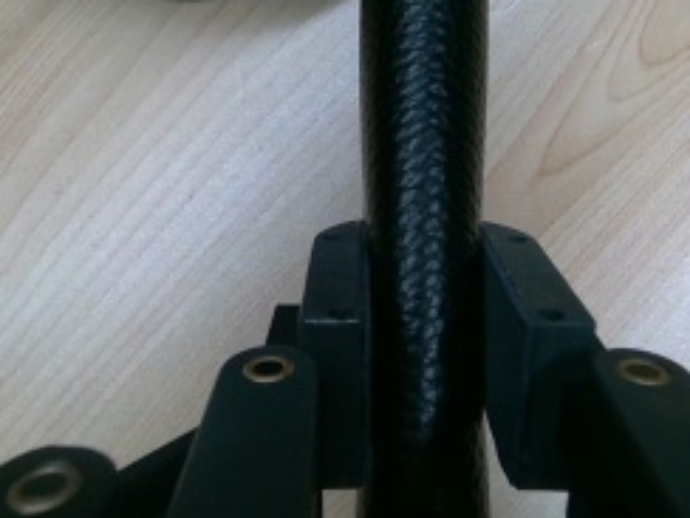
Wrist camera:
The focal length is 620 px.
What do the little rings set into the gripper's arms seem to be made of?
Brass-coloured metal
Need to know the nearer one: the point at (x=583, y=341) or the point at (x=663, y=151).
It's the point at (x=583, y=341).
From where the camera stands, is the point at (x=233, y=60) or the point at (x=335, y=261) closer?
That would be the point at (x=335, y=261).
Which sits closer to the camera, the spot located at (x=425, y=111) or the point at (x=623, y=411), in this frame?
The point at (x=623, y=411) is the nearer one.
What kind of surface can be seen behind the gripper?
It is a pale surface with a wood-grain pattern.
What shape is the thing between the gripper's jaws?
It is a long, straight cylinder, like a tube or rod.
